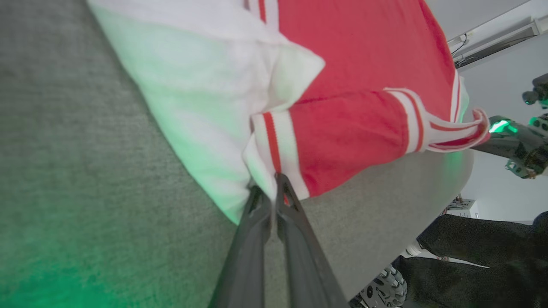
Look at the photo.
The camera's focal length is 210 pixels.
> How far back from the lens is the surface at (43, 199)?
6.0 cm
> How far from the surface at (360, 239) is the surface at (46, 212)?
15.8 cm
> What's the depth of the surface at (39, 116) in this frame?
6.0 cm
